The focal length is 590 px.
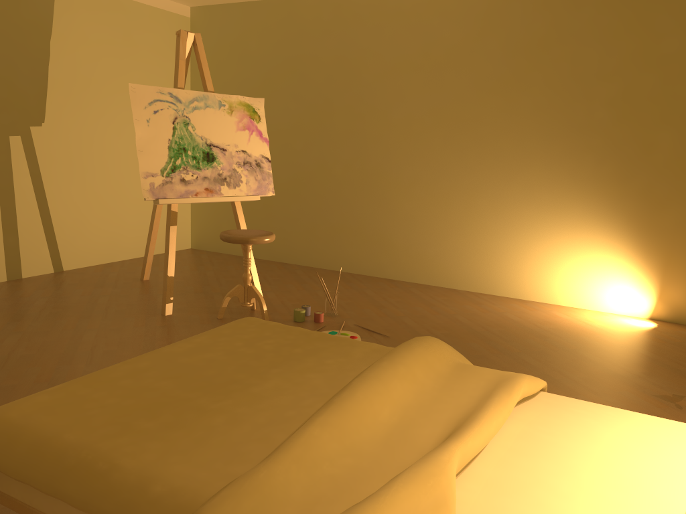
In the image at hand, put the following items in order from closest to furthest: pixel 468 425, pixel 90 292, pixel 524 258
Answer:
pixel 468 425 → pixel 90 292 → pixel 524 258

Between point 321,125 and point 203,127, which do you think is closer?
point 203,127

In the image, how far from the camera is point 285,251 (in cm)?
567

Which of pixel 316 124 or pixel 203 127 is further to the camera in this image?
pixel 316 124

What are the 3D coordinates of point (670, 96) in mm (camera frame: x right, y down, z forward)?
(2204, -1083, 3993)

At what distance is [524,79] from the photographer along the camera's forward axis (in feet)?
14.5

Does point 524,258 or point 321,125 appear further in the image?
point 321,125

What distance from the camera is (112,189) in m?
5.26

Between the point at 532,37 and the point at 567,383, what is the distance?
266 cm

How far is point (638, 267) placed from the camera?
13.9ft

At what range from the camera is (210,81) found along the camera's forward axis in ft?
13.4

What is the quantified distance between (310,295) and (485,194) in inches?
62.5

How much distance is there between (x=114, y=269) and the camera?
508 cm

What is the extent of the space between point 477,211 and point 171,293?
95.5 inches

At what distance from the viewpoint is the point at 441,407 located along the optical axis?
161cm

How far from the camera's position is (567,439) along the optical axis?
1.54 m

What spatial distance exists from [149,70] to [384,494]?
526 centimetres

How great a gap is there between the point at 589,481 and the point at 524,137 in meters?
3.53

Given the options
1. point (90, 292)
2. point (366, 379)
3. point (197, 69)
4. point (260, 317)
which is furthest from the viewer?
point (197, 69)

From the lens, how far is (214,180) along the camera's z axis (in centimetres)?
403

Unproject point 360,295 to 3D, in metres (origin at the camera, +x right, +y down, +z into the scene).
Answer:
(0.14, 0.30, 4.55)

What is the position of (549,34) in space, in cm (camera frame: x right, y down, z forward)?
(150, -161, 430)

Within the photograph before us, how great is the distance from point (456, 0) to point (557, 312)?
2.50 meters
